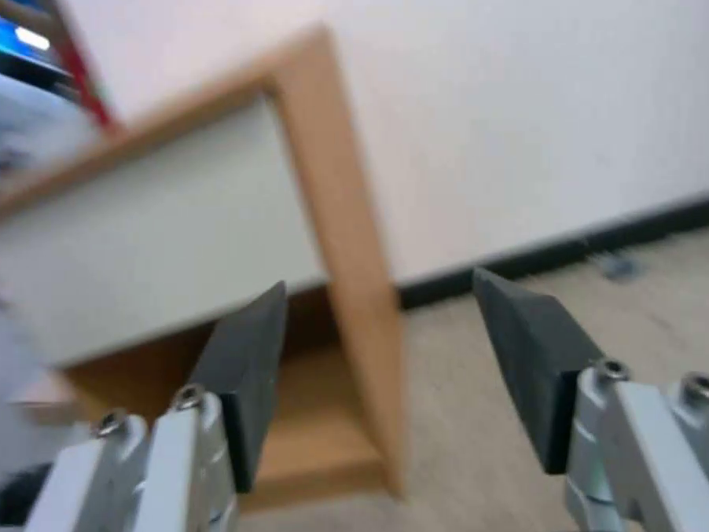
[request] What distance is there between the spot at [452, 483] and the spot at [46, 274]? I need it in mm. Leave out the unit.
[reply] 539
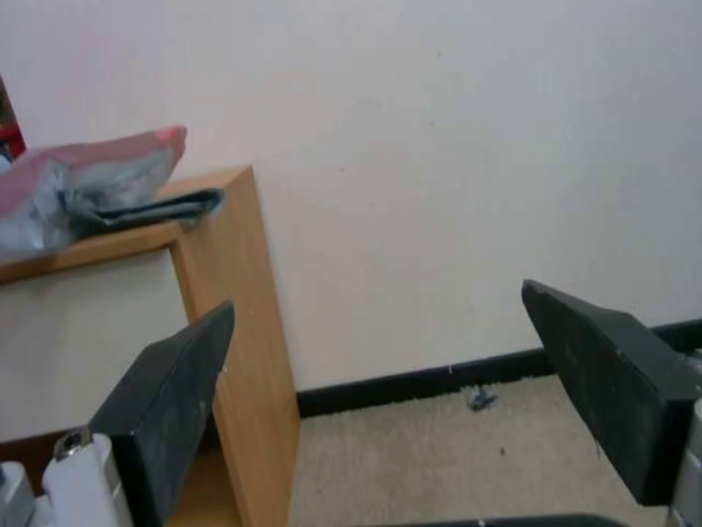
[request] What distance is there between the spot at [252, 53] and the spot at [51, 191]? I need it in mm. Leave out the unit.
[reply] 380
